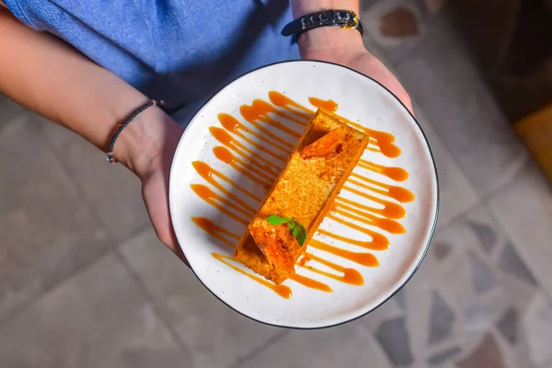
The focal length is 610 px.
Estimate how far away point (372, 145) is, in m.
0.566
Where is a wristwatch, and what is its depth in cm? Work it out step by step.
Position in the image: (323, 21)
Edges: (281, 29), (358, 17)
Size in the image = sqrt((358 - 281)^2 + (29 - 17)^2) = 78 px
Actual size: about 7.3 cm
Distance from the camera = focal length * actual size / size in the image = 610 * 7.3 / 78 = 57.1 cm
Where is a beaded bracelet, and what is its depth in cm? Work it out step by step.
Position in the image: (126, 123)
Edges: (108, 161), (151, 99)
Size in the image = sqrt((151 - 108)^2 + (161 - 99)^2) = 75 px
Actual size: about 7.2 cm
Distance from the camera = focal length * actual size / size in the image = 610 * 7.2 / 75 = 58.6 cm
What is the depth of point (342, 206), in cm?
57.0
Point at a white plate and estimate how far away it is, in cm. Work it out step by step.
Position in the image: (304, 298)
Edges: (258, 320), (355, 72)
Size in the image = sqrt((355 - 258)^2 + (320 - 72)^2) = 266 px
Actual size: about 24.3 cm
Distance from the camera = focal length * actual size / size in the image = 610 * 24.3 / 266 = 55.7 cm
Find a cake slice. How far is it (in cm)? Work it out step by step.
Position in the image: (301, 197)
Edges: (257, 272), (345, 123)
Size in the image = sqrt((345 - 257)^2 + (272 - 123)^2) = 173 px
Actual size: about 15.8 cm
Distance from the camera = focal length * actual size / size in the image = 610 * 15.8 / 173 = 55.7 cm
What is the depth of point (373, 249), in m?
0.558
